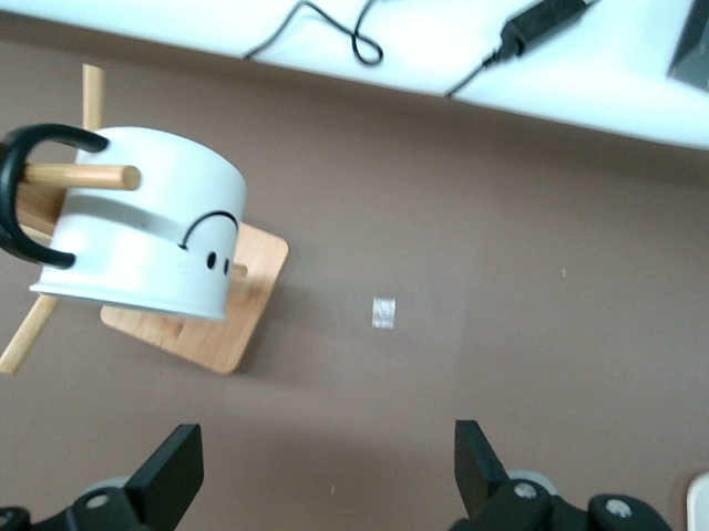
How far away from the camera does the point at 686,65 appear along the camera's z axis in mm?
538

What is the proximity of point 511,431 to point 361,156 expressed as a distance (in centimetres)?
35.7

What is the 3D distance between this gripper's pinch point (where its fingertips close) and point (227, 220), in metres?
0.127

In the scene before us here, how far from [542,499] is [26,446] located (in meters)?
0.537

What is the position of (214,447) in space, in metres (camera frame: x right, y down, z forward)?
(-0.152, 0.187, 0.450)

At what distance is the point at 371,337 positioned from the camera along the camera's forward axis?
1.570 feet

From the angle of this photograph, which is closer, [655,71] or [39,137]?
[39,137]

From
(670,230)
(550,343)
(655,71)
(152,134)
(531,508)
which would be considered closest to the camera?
(531,508)

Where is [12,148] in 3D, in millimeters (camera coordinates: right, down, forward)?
(-137, -48, 169)

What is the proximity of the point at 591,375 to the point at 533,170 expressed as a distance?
0.249 m

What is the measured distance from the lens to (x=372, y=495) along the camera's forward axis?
1.459ft

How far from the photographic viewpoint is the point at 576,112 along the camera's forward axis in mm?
548

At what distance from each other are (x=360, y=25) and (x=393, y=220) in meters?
0.273

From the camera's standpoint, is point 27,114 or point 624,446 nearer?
point 624,446

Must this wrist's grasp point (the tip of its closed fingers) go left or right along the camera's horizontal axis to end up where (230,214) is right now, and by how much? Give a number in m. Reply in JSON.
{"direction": "left", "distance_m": 0.059}

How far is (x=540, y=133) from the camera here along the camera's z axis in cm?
53.3

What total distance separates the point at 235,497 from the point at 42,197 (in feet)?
1.183

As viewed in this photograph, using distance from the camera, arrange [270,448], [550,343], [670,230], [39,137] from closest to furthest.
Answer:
[39,137]
[270,448]
[550,343]
[670,230]

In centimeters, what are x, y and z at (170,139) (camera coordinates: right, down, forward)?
(-9.4, -6.5, 21.2)

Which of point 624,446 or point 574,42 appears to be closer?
point 624,446

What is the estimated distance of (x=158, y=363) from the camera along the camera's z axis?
18.38 inches

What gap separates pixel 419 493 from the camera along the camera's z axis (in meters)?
0.446

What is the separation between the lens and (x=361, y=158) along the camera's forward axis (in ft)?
1.708

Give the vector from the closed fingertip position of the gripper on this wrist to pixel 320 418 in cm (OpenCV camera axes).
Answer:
(-3.0, 9.7, 29.5)

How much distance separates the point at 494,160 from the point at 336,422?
35.9 centimetres

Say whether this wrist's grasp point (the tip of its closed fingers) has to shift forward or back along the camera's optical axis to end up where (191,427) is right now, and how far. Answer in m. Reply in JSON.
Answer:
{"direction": "back", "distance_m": 0.020}

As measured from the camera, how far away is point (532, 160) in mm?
526
